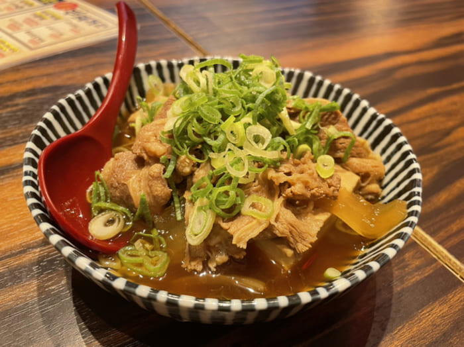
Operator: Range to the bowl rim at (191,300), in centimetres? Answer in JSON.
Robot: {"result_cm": 15.9}
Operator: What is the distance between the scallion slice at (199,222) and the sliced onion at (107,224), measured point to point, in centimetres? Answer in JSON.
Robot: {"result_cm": 4.4}
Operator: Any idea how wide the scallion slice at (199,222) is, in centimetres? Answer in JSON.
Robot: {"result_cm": 1.0}
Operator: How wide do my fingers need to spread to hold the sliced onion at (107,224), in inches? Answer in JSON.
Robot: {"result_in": 0.5}
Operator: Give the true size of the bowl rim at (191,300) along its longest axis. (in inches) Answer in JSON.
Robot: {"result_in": 5.3}
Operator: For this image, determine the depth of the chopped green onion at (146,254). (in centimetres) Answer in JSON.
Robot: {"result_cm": 20.5}
